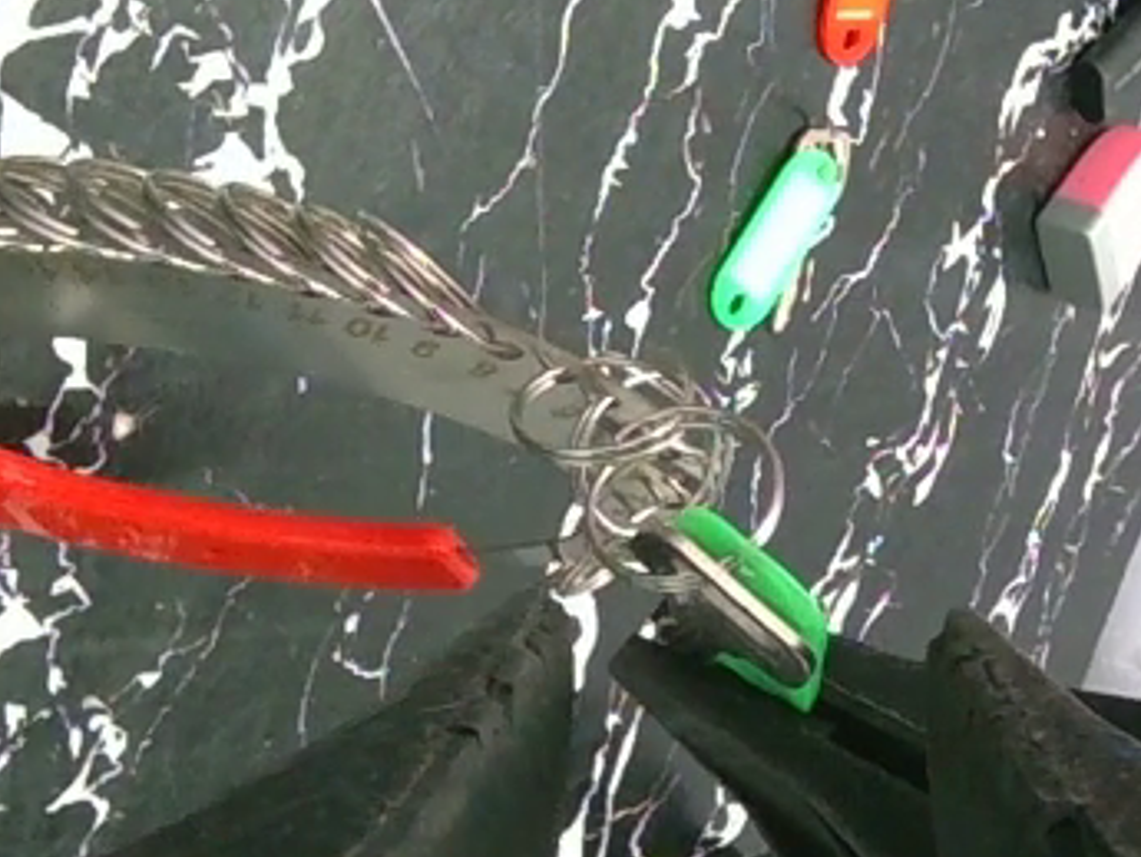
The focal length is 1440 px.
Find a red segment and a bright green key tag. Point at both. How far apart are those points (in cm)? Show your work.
Red segment: at (124, 517), depth: about 21.9 cm
Bright green key tag: at (755, 276), depth: about 34.9 cm
Difference in the image plane: about 11.0 cm
Depth difference = 34.9 - 21.9 = 13.0 cm
Straight-line distance = sqrt(difference in the image plane^2 + depth difference^2) = sqrt(11.0^2 + 13.0^2) = 17.0 cm
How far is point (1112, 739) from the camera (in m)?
0.104
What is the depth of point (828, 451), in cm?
41.6
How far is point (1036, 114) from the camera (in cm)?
43.5
